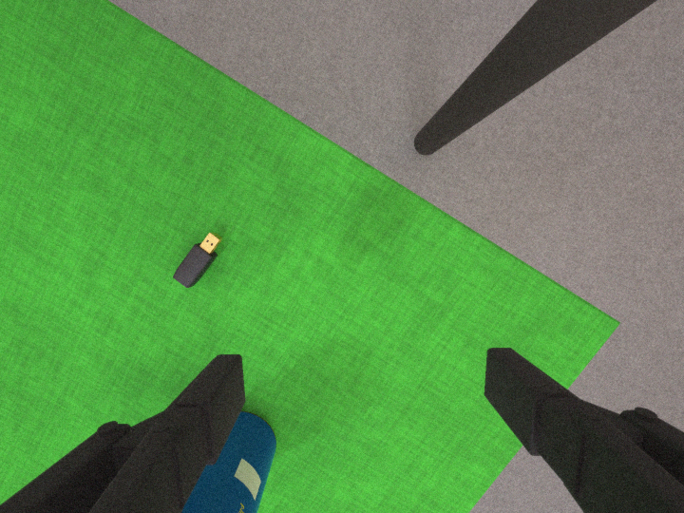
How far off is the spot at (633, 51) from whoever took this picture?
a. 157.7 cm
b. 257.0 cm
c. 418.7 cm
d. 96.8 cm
d. 96.8 cm
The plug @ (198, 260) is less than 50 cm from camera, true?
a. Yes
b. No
a. Yes
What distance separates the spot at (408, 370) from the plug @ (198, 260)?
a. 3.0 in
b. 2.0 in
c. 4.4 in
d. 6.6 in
d. 6.6 in
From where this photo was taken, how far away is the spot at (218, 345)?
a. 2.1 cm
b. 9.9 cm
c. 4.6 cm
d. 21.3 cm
d. 21.3 cm
